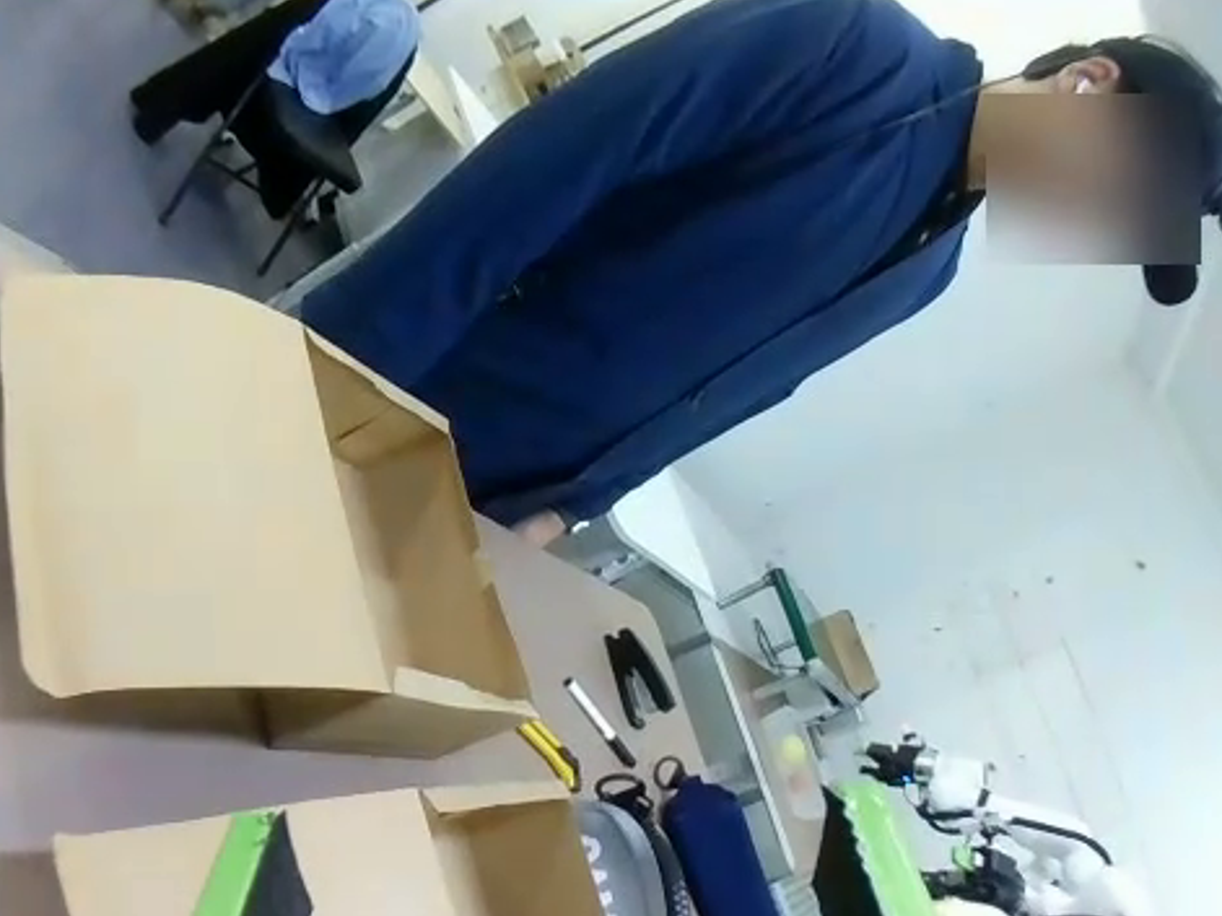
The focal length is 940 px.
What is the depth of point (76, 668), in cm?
34.6
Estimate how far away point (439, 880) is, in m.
0.44
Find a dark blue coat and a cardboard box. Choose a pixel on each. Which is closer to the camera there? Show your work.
Dark blue coat: pixel (636, 268), depth ~ 78.8 cm
Cardboard box: pixel (245, 520), depth ~ 44.3 cm
Compare the depths: 44.3 < 78.8
Closer to the camera: cardboard box
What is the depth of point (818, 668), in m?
2.33
